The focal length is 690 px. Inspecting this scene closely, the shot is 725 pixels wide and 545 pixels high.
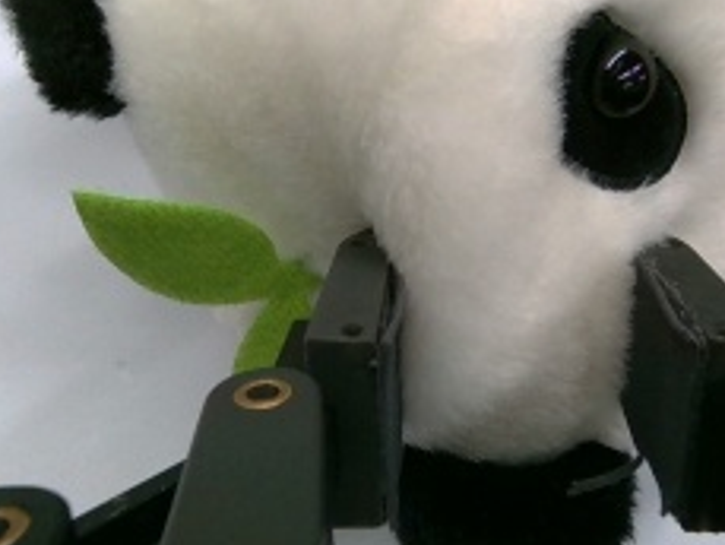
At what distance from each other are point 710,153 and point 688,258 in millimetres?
15

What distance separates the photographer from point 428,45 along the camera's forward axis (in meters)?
0.092

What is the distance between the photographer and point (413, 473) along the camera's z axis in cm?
11.1

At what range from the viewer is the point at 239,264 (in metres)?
0.107

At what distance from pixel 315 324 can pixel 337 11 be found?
1.94 inches

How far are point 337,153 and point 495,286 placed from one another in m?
0.029

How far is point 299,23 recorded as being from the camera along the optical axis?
102mm

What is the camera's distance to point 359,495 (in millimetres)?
79

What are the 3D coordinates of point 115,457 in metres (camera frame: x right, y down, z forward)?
(-0.048, 0.036, 0.143)

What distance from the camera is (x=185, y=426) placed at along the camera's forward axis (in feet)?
0.485

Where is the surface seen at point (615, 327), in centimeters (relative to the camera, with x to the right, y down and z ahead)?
(3.4, 0.8, 9.0)

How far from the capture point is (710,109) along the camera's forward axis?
0.084 m

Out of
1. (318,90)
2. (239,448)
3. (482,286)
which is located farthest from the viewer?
(318,90)

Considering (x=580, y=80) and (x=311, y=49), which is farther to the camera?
(x=311, y=49)

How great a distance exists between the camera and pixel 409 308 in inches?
3.56

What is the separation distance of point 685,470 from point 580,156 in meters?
0.039

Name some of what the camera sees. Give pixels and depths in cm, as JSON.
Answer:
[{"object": "white muzzle", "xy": [514, 343], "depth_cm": 8.8}]

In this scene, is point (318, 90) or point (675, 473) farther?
point (318, 90)
